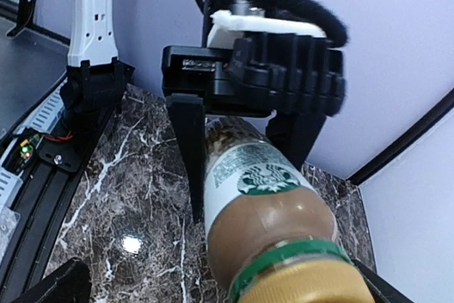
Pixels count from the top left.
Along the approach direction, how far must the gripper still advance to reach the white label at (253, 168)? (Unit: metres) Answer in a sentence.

Projected onto the approach axis, the distance from the fingertips to the white label at (253, 168) comes to 0.031 metres.

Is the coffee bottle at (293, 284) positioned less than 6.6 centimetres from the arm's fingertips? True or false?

True.

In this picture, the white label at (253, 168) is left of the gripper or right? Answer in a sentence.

With respect to the fingers, the white label at (253, 168) is located on the right.

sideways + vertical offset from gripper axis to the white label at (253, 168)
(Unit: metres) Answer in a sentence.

To center the white label at (253, 168) on the tool axis, the gripper moves 0.014 metres to the right and 0.027 metres up.

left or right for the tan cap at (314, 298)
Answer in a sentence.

Relative to the end effector, the tan cap at (314, 298) falls on the right.

